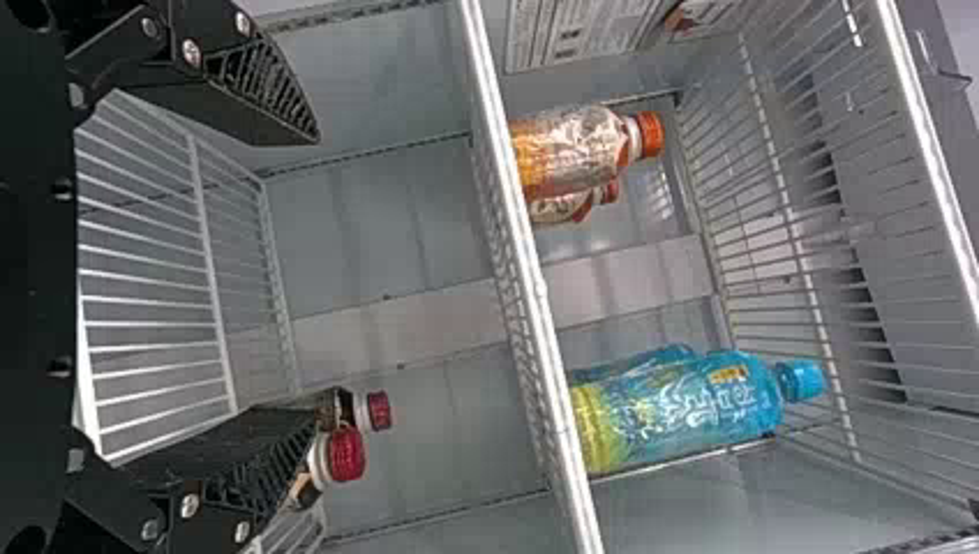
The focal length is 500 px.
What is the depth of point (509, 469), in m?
0.64
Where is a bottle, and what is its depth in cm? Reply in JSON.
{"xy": [654, 416], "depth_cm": 36.5}
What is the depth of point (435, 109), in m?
0.57
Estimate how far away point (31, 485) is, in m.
0.07
